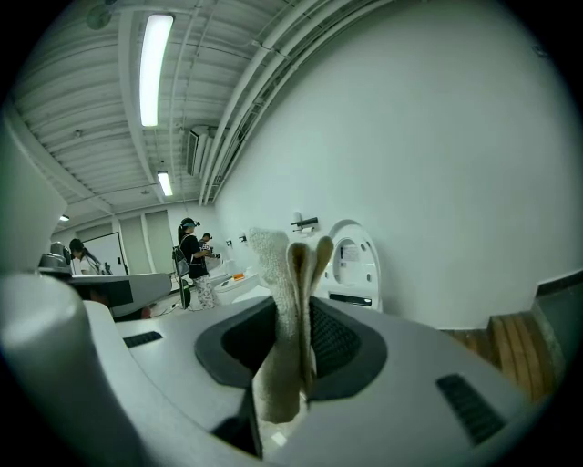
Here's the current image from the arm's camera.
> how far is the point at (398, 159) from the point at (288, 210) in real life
It comes to 1.13 meters.
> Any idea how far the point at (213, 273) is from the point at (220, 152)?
Just about 2.44 meters.
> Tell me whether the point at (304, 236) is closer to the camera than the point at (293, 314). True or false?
False
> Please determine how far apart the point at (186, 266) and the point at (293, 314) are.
I'd say 2.14 meters.
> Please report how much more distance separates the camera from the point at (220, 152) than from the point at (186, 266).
That's about 0.34 meters.
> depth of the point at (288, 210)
Looks like 1.53 meters.
